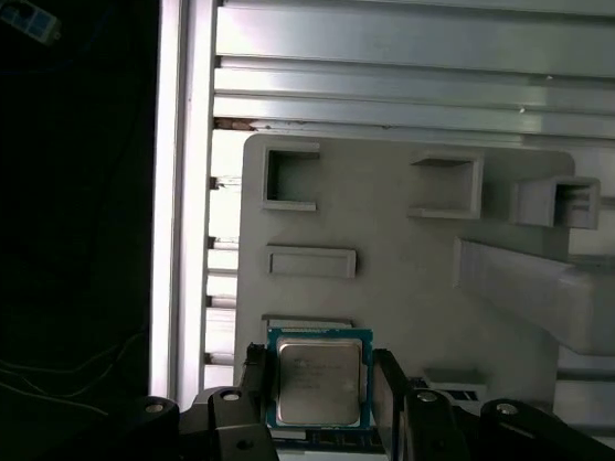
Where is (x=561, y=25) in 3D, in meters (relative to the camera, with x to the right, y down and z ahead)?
(0.167, -0.135, 0.286)

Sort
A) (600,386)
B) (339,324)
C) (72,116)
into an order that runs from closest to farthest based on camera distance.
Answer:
(339,324) → (600,386) → (72,116)

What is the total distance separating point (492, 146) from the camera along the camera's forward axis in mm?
292

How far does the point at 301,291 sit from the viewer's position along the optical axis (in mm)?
288

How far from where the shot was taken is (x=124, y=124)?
3.612ft

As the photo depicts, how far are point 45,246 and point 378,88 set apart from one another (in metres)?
1.12

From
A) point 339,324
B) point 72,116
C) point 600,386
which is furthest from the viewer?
point 72,116

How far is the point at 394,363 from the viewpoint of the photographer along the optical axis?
14.6 centimetres

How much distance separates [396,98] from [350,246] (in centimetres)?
10.3

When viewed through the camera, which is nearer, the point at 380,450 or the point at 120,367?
the point at 380,450

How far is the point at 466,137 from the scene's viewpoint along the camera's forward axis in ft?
0.96

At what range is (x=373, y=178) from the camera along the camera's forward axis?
0.28 m

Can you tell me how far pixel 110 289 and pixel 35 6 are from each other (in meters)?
0.74

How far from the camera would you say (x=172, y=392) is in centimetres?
30.1

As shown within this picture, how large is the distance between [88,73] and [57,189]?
306 mm

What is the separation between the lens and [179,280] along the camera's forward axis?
29.6 cm

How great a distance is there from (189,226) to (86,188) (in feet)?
3.15

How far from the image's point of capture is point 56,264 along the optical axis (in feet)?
3.70

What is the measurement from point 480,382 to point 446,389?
0.03 m

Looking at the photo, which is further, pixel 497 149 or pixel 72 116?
pixel 72 116

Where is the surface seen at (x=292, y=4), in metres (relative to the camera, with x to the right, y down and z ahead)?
(-0.010, -0.148, 0.284)

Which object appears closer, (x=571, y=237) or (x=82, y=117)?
(x=571, y=237)

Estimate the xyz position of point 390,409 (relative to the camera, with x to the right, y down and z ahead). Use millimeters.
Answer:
(23, 50, 123)
